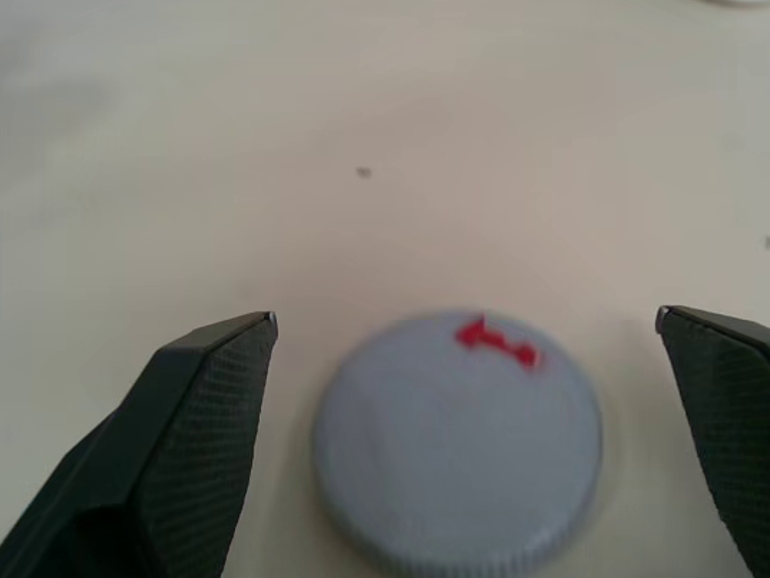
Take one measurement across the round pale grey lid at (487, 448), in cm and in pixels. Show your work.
True span ≈ 4.9 cm
Endpoints: (311, 448), (601, 448)
Apparent span = 601 - 311 = 290 px
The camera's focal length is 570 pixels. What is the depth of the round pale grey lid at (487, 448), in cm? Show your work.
Depth = focal length * true span / apparent span = 570 * 4.9 / 290 = 9.6 cm
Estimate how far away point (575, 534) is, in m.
0.088
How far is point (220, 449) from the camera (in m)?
0.075
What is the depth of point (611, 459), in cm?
9.7
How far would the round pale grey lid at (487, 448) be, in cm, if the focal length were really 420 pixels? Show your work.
Depth = focal length * true span / apparent span = 420 * 4.9 / 290 = 7.1 cm
